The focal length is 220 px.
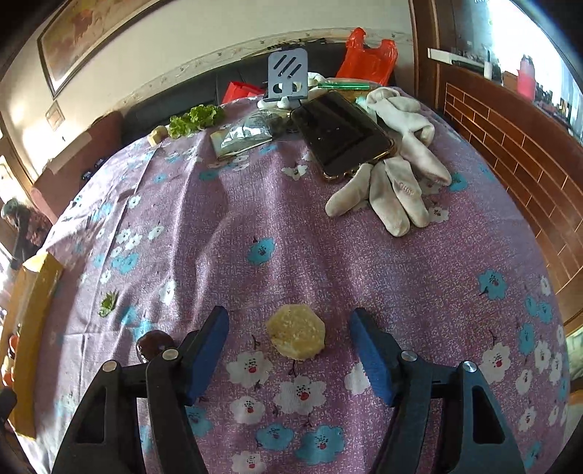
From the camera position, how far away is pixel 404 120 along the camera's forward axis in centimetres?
16.8

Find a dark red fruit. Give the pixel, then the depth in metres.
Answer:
(155, 345), 0.113 metres

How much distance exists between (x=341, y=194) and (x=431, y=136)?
12.0cm

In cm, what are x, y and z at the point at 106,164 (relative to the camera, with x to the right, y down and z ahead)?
(-56.7, -27.3, 48.4)

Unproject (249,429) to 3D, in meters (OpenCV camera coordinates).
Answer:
(-0.021, 0.097, 0.093)

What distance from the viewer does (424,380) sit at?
5.6cm

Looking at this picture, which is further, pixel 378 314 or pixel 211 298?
pixel 211 298

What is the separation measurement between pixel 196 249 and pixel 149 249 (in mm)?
66

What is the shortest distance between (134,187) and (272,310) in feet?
1.065

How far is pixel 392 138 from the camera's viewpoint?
0.570 ft

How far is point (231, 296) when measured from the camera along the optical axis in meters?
0.144

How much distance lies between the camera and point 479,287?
102mm

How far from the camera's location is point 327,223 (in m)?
0.168

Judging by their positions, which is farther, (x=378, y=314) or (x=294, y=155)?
(x=294, y=155)

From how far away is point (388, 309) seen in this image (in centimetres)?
11.8

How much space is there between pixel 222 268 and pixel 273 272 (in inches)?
1.52

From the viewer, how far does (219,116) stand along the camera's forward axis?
0.366m

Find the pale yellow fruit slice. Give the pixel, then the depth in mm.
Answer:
(295, 337), 107 mm

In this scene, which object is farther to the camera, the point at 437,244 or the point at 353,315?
the point at 437,244
